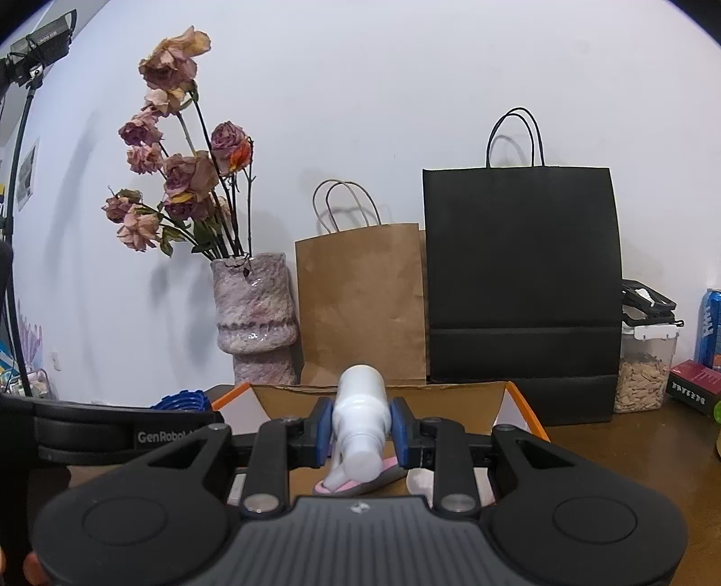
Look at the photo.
far object the white spray bottle at (361, 406) vs point (451, 107)	point (451, 107)
point (588, 130) camera distance	37.8 centimeters
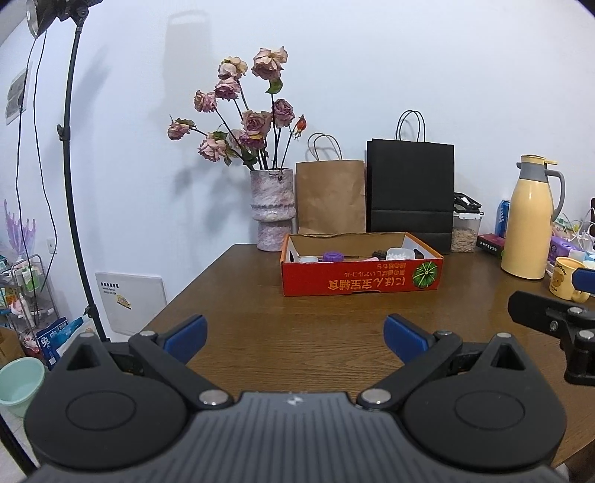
far object the shallow red cardboard box at (360, 277) vs the brown paper bag at (330, 194)	the brown paper bag
the cream thermos jug at (530, 220) camera distance	50.3 centimeters
